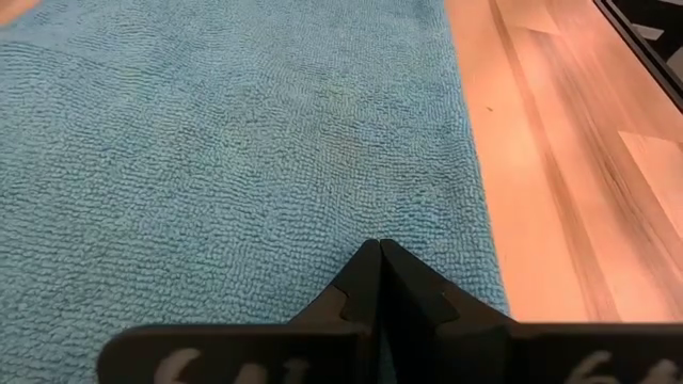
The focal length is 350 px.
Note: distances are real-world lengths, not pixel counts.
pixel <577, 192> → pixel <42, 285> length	0.184 meters
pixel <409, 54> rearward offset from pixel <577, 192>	0.027 meters
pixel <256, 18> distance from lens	0.167 meters
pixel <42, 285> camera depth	0.086 meters
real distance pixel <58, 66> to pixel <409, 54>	0.147 meters
